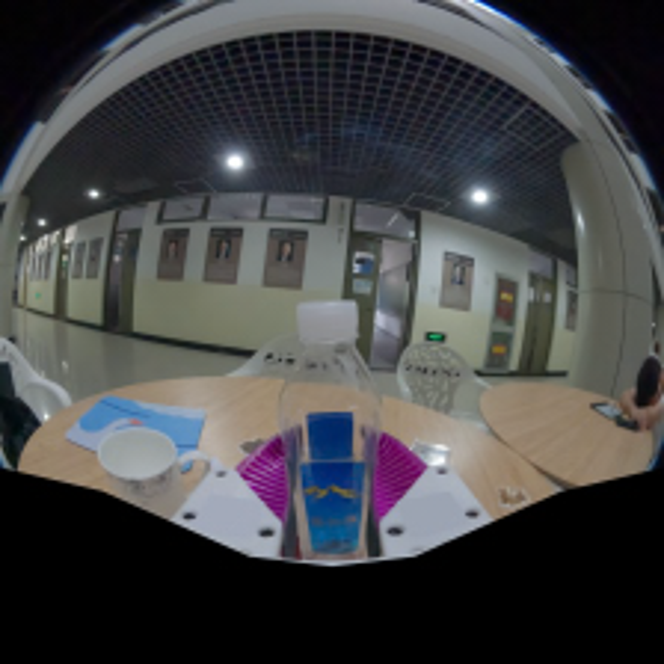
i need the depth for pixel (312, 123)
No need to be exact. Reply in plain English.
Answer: The camera is separated from pixel (312, 123) by 171 cm.
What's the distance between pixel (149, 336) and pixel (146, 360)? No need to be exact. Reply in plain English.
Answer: The vector from pixel (149, 336) to pixel (146, 360) has a length of 132 cm.
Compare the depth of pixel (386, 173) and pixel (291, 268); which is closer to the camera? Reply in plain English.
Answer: Between pixel (386, 173) and pixel (291, 268), the one closer to the camera is pixel (386, 173).
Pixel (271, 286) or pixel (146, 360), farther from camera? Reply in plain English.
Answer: Of pixel (271, 286) and pixel (146, 360), the one farther from the camera is pixel (271, 286).
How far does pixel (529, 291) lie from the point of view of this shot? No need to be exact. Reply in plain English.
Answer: Pixel (529, 291) is at a depth of 403 cm.
